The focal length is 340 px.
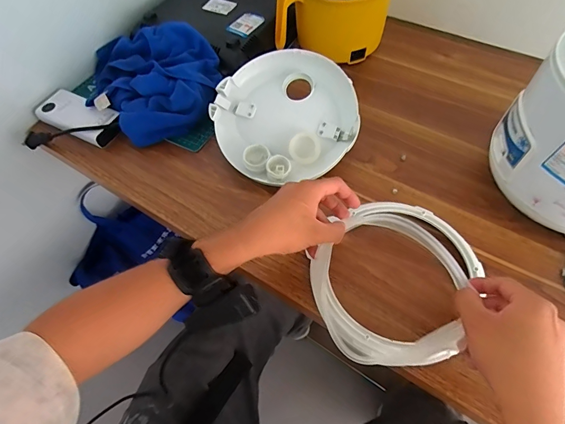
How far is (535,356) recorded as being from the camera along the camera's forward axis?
0.833ft

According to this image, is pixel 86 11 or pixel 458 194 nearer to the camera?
pixel 458 194

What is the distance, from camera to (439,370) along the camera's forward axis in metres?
0.361

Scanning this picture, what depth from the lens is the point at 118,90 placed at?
1.813 feet

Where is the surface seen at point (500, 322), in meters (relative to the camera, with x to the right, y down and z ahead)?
(0.177, 0.090, 0.278)

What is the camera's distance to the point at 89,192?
2.558 ft

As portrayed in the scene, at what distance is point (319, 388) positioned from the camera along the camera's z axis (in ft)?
3.357

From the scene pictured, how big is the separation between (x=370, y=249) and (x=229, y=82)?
12.69 inches

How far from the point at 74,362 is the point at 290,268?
24.2 cm

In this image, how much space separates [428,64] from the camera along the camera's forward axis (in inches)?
24.72

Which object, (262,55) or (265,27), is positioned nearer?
(262,55)

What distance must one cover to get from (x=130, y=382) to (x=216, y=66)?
1.791ft

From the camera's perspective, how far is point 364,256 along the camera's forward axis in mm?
431

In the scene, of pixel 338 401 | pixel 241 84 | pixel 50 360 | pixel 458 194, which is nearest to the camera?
pixel 50 360

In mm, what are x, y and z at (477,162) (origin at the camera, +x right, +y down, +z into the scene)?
(285, -73, 501)

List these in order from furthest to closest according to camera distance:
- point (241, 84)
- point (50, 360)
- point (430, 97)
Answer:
point (430, 97) → point (241, 84) → point (50, 360)

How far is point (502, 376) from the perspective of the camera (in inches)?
10.12

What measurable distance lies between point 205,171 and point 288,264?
0.192m

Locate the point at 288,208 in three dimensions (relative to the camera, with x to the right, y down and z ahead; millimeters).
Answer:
(5, -3, 334)

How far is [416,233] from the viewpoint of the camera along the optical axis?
401 millimetres

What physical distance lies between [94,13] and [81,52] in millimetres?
69

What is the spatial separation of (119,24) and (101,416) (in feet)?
2.245

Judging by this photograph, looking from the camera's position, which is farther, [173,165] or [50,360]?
[173,165]
